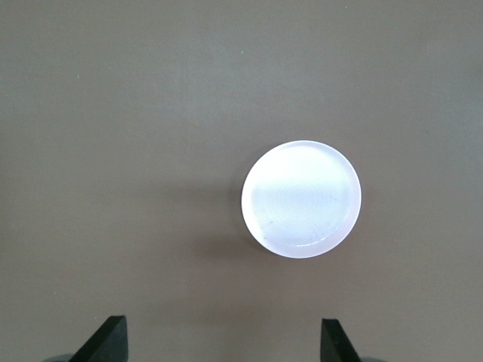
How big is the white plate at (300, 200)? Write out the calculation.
Actual size ≈ 18.5 cm
Edge pixels: (241, 199), (360, 199)
Size in pixels = 360 − 241 = 119 px
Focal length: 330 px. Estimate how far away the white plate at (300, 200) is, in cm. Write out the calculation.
Depth = focal length × actual size ÷ size in pixels = 330 × 18.5 ÷ 119 = 51.3 cm
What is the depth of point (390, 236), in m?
0.55
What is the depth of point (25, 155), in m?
0.50
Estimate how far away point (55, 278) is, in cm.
54.5
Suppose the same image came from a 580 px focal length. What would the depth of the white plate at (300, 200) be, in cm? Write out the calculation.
Depth = focal length × actual size ÷ size in pixels = 580 × 18.5 ÷ 119 = 90.2 cm
